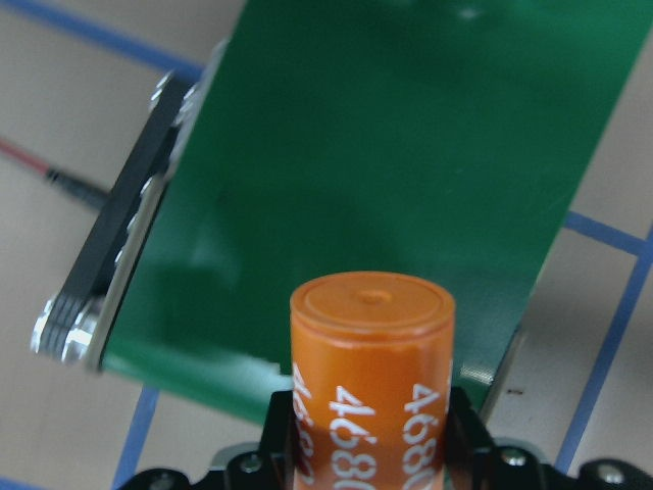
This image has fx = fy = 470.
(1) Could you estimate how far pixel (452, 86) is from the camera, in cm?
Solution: 18.1 cm, roughly.
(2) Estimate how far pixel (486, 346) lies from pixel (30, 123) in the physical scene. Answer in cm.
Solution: Roughly 24.6 cm.
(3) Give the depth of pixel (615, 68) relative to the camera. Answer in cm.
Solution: It's about 18.3 cm away.
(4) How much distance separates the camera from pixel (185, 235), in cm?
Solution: That's 18.1 cm.
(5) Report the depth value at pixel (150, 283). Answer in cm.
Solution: 18.1 cm.
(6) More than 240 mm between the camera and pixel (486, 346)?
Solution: no
